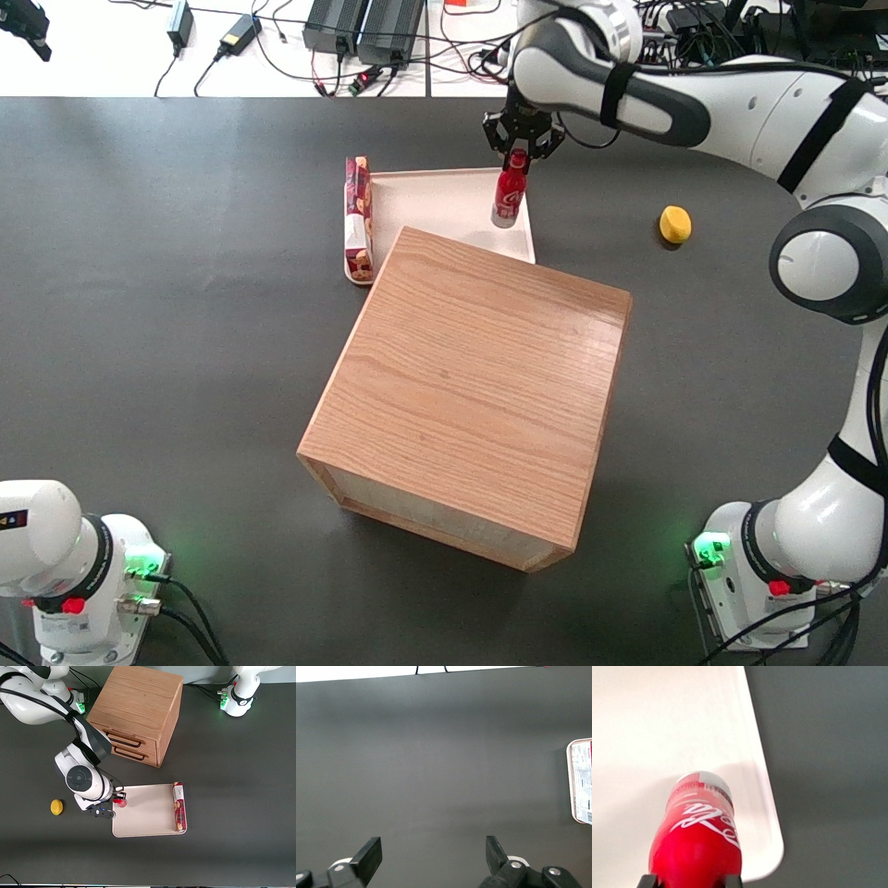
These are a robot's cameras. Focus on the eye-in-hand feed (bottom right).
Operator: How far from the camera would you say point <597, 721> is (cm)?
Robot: 30.4 centimetres
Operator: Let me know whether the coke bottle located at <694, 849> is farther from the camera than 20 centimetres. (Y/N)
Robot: N
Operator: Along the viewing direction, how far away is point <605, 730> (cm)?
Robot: 30.6 centimetres
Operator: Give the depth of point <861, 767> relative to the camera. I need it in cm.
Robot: 32.9 centimetres
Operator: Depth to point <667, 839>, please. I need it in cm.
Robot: 15.5 centimetres
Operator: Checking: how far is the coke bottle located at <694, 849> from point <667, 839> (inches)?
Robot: 0.7 inches
